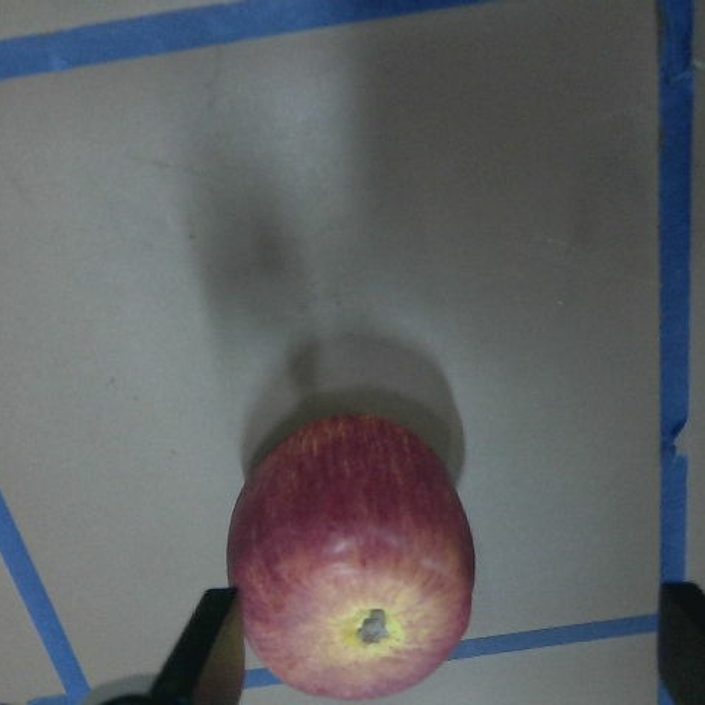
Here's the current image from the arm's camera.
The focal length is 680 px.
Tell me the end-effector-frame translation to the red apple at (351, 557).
23mm left / 2mm up / 20mm forward

